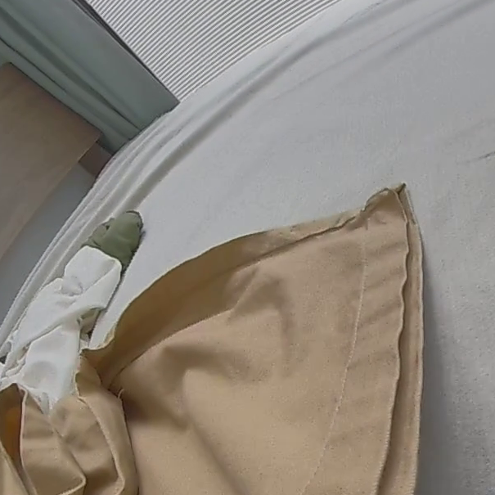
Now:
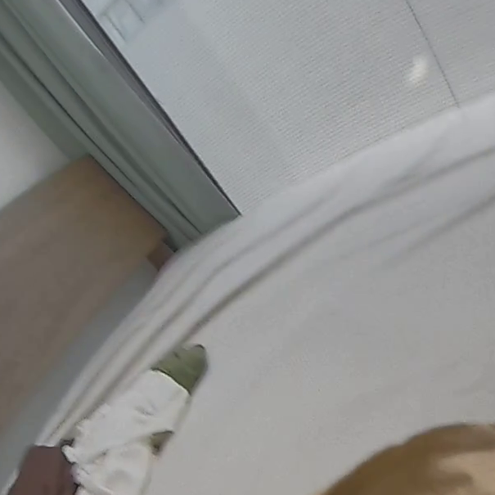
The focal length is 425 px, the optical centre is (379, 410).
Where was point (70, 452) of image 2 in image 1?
[1, 366]
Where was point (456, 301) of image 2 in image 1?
[455, 82]
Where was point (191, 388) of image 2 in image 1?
[125, 258]
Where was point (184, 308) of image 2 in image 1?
[122, 187]
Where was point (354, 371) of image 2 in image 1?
[325, 176]
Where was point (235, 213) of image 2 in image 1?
[175, 103]
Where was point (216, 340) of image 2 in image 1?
[154, 204]
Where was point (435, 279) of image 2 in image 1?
[422, 71]
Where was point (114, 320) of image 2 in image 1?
[52, 234]
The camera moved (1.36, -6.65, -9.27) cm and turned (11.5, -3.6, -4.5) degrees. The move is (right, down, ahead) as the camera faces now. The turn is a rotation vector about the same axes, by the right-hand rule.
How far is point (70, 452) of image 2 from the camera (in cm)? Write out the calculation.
In image 1: (1, 366)
Lens distortion: too large to triangulate
Depth by eye ≈ 56.2 cm
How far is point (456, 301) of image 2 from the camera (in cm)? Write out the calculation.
In image 1: (455, 82)
Lens distortion: too large to triangulate
Depth by eye ≈ 36.6 cm
